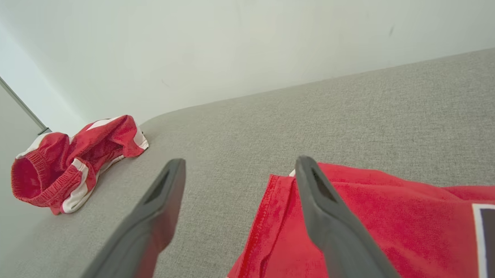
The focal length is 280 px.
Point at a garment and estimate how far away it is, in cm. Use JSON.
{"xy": [57, 169], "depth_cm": 43.3}
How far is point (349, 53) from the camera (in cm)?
52.9
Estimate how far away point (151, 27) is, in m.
0.683
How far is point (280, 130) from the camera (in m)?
0.329
